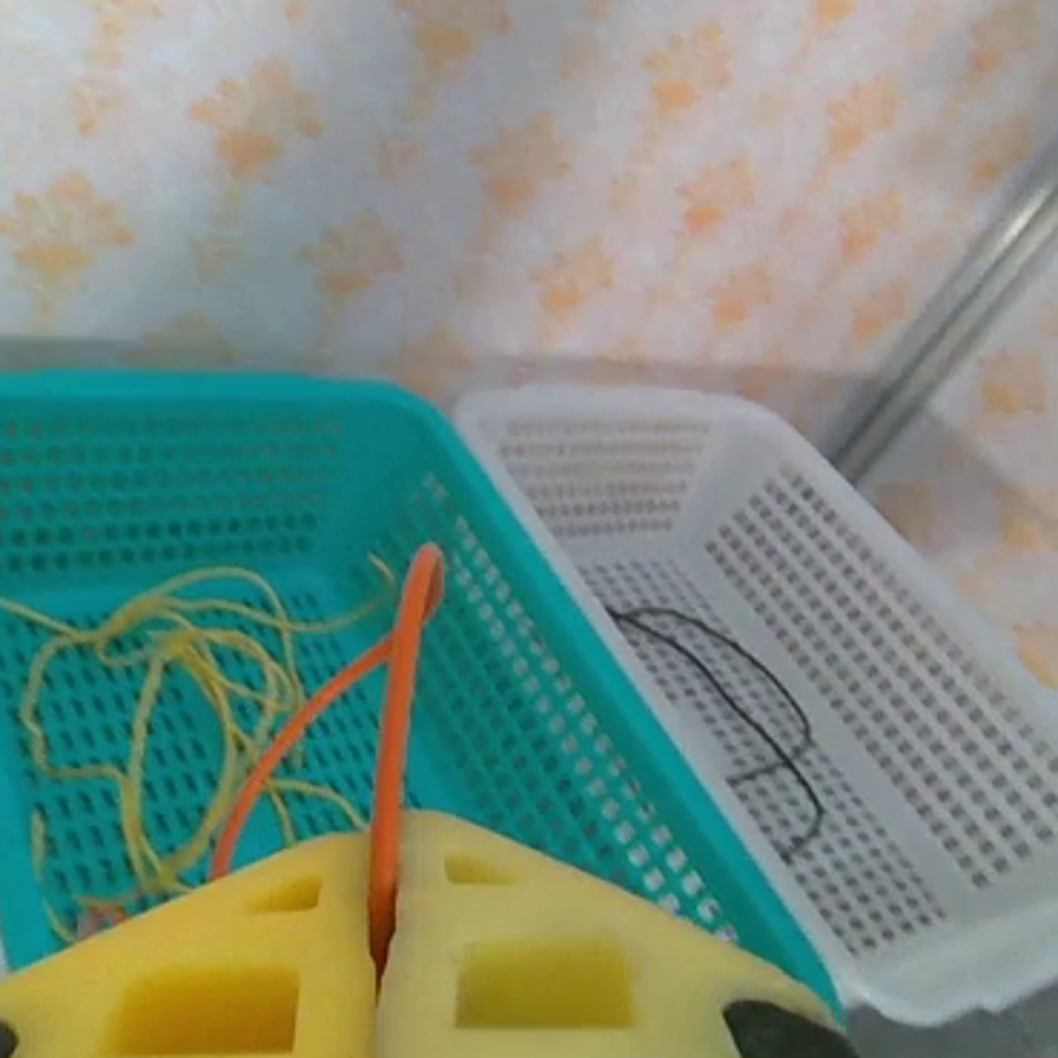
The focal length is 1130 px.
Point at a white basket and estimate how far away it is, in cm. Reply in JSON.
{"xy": [987, 852], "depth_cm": 58.2}
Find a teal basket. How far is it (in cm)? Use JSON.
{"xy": [58, 488], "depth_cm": 49.6}
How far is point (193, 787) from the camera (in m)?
0.47
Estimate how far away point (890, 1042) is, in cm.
51.1
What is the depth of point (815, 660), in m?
0.67
